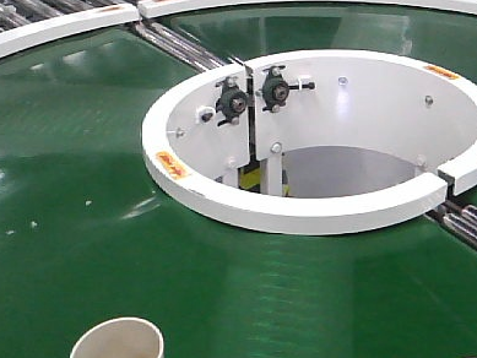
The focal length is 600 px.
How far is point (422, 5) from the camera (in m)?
1.75
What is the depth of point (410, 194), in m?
0.84
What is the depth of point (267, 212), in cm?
81.6
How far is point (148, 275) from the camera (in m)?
0.76
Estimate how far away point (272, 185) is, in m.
1.42
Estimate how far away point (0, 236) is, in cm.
83.7
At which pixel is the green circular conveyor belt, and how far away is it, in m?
(37, 215), 0.882 m
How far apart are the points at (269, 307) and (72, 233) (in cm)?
32.0
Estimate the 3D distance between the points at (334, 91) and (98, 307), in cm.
76.9
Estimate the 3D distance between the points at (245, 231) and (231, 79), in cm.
47.4
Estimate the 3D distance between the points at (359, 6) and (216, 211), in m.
1.10
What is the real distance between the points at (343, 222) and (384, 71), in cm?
56.3
